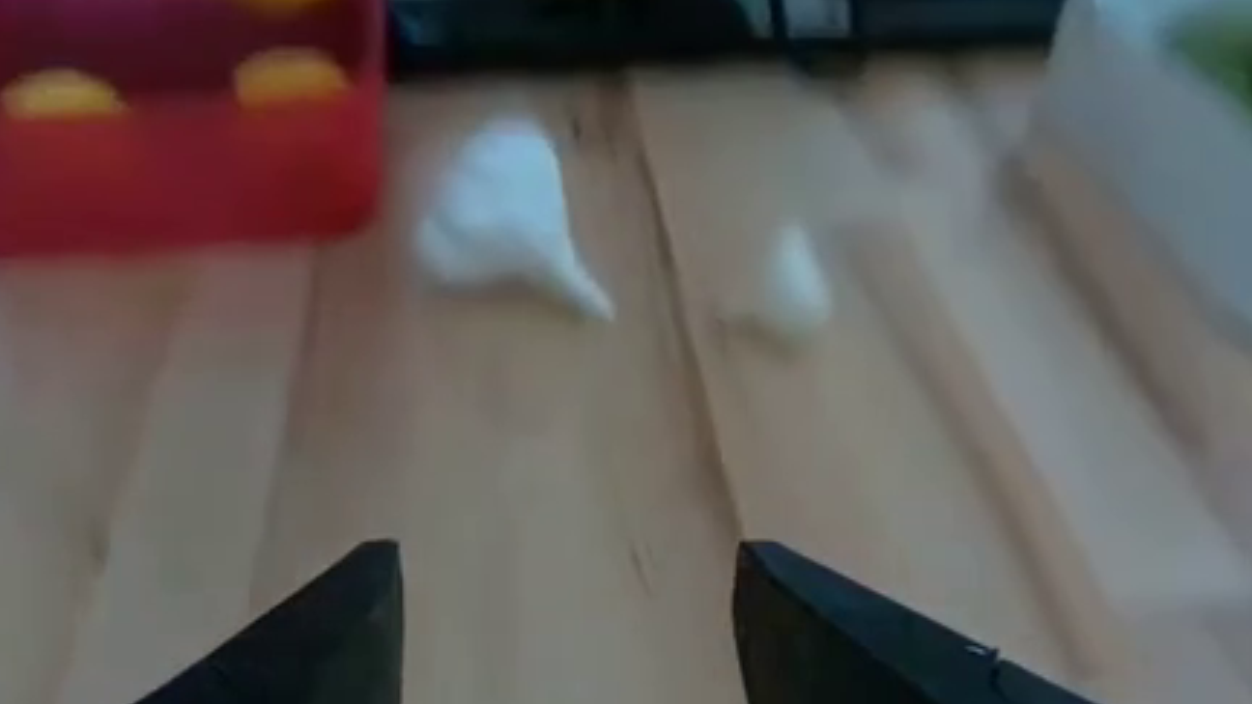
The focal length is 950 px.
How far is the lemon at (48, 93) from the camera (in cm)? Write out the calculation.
Real span ≈ 4.1 cm
Opposite edges: (1, 95), (114, 91)
Apparent span = √((114 - 1)² + (95 - 91)²) = 113 px
Depth = focal length × real span / apparent span = 950 × 4.1 / 113 = 34.5 cm
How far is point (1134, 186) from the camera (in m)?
0.35
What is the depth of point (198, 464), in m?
0.29
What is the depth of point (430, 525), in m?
0.28
